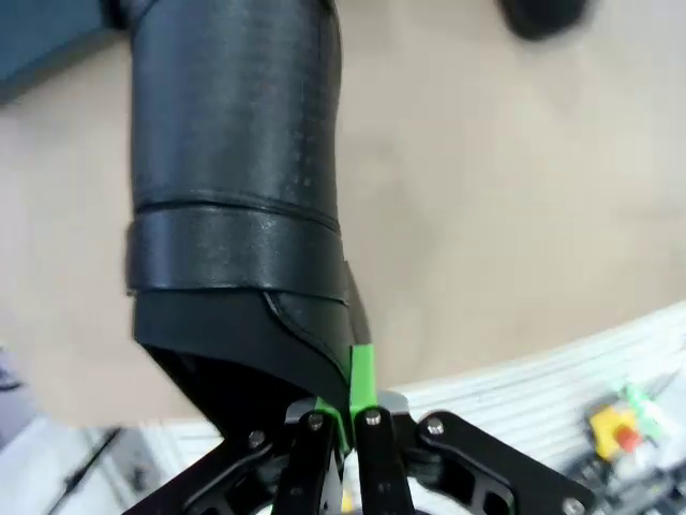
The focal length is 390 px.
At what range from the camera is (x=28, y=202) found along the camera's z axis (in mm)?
317

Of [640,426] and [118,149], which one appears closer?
[118,149]

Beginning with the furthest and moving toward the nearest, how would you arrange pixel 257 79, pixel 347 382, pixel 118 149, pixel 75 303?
pixel 75 303 > pixel 118 149 > pixel 347 382 > pixel 257 79

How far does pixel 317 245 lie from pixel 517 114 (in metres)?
0.301

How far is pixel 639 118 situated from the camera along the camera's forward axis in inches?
12.69

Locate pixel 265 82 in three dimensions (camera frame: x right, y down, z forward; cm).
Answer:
(-2.2, -5.0, 9.9)

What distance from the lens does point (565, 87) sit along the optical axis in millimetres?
315

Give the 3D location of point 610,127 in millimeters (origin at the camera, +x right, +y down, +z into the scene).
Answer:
(278, -143, 324)

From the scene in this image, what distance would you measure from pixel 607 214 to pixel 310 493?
401 millimetres

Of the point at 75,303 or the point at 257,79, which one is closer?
the point at 257,79

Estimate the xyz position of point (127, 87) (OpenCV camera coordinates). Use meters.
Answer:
(-0.205, -0.165, 0.300)

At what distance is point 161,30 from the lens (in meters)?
0.097

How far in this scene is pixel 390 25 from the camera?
29.9 cm

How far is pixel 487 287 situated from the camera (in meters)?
0.354

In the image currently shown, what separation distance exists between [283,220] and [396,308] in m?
0.266

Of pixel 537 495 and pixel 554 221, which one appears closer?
pixel 537 495

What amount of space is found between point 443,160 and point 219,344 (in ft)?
0.936

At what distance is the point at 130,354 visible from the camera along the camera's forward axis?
0.356 meters

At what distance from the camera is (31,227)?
323mm

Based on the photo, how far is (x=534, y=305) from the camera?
1.181ft

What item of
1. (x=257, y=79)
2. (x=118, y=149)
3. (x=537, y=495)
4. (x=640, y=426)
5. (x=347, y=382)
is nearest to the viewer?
(x=537, y=495)

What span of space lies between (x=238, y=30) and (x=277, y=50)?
0.52 inches

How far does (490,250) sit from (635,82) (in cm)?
26.9
